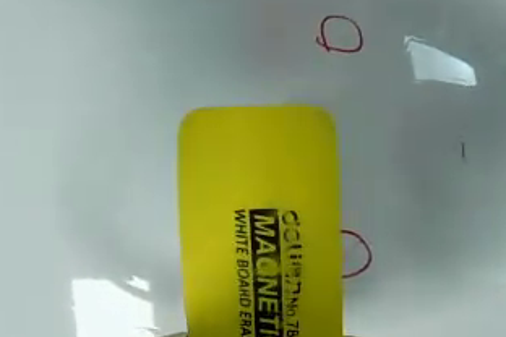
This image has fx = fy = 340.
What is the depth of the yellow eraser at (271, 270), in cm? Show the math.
Real span ≈ 4.4 cm
Endpoints: (184, 275), (341, 267)
Span in the image = sqrt((341 - 184)^2 + (275 - 267)^2) = 157 px
Depth = focal length * real span / span in the image = 340 * 4.4 / 157 = 9.5 cm
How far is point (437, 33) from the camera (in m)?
0.227
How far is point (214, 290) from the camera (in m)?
0.090
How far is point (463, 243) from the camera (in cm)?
20.9
